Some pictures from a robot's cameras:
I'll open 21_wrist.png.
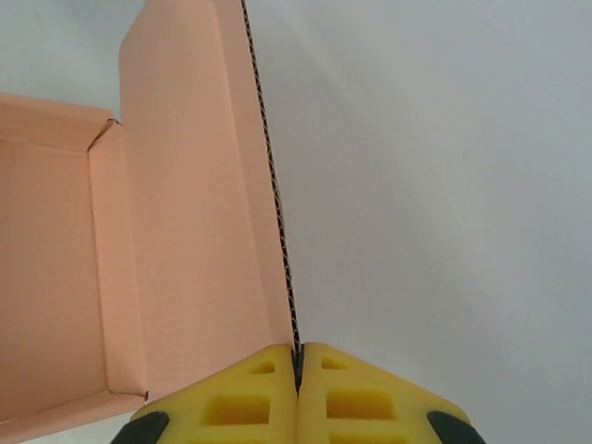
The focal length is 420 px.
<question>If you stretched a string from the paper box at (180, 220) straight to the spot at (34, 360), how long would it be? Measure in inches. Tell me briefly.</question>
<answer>I get 4.2 inches.</answer>
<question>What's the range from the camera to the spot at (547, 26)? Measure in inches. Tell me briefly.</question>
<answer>The depth is 12.8 inches.</answer>
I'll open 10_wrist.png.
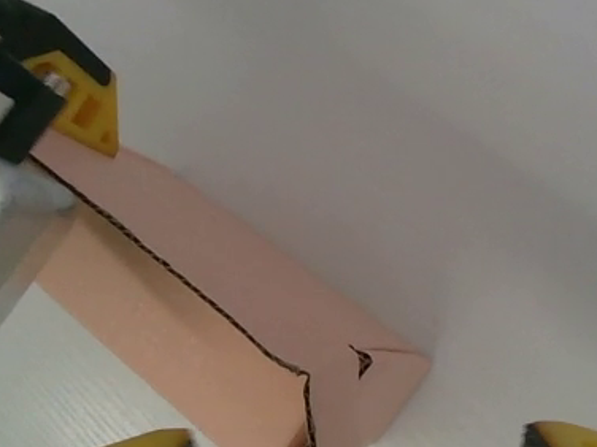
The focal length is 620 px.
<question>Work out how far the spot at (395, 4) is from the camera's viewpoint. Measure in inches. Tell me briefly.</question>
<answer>11.4 inches, roughly.</answer>
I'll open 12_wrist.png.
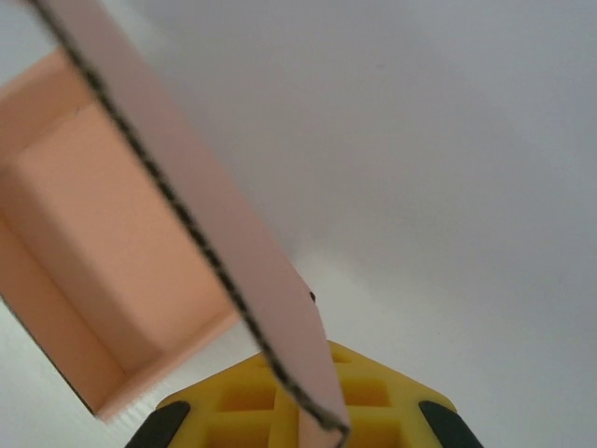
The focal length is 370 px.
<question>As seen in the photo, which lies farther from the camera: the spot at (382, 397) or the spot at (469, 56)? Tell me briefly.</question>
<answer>The spot at (469, 56) is deeper.</answer>
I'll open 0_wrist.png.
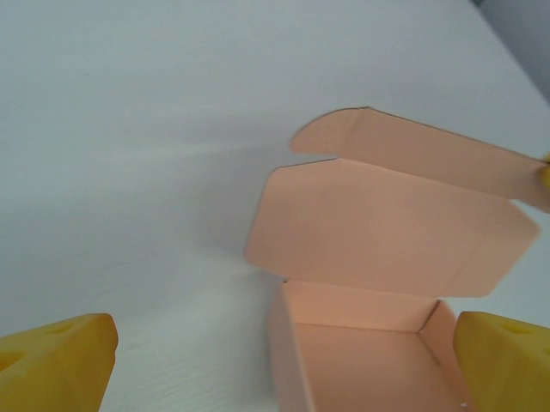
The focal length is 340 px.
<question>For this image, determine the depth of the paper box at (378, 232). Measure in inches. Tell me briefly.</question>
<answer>8.3 inches.</answer>
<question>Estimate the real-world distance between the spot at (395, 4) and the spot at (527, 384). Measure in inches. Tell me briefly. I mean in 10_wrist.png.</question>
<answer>Approximately 7.2 inches.</answer>
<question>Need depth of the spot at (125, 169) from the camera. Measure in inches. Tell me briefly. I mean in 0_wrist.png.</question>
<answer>I'd estimate 11.1 inches.</answer>
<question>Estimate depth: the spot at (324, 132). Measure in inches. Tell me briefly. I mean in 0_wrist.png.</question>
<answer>About 6.9 inches from the camera.</answer>
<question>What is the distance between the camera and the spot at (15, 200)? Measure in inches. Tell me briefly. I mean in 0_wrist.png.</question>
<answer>It's roughly 9.6 inches from the lens.</answer>
